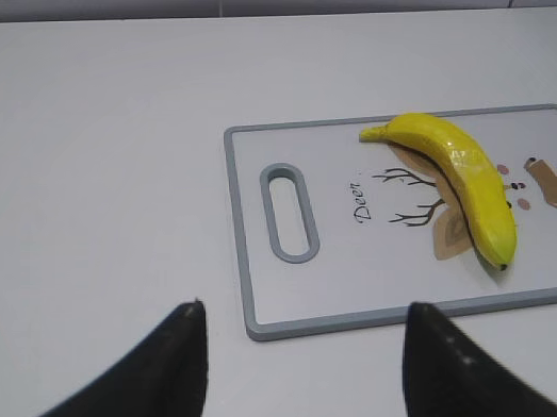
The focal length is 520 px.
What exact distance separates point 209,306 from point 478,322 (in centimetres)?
20.3

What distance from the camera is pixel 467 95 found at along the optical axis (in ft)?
1.87

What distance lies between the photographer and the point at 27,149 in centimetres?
50.4

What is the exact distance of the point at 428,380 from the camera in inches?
3.92

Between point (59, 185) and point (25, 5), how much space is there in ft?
1.00

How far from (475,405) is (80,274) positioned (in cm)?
38.4

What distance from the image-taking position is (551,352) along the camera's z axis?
1.231 feet

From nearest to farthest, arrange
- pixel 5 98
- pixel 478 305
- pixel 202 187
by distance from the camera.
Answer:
pixel 478 305, pixel 202 187, pixel 5 98

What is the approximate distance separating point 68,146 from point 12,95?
110mm

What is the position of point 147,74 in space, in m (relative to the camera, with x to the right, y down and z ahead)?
(-0.145, -0.149, 0.586)

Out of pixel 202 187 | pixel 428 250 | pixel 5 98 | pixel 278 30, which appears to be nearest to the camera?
pixel 428 250

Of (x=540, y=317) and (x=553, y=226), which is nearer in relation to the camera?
(x=540, y=317)

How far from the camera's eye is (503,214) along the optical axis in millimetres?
410

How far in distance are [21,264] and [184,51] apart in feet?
1.03

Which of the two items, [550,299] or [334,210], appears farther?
[334,210]

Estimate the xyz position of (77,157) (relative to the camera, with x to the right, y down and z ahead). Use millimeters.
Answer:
(-189, -48, 499)

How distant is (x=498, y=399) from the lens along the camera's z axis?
0.08 m

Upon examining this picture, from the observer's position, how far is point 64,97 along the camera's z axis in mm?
558

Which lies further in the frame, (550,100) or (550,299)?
(550,100)

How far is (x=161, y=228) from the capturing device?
1.459ft

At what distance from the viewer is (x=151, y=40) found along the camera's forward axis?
0.63m

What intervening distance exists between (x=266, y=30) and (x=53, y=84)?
0.26 m

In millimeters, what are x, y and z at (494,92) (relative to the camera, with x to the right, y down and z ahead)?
(240, -129, 574)
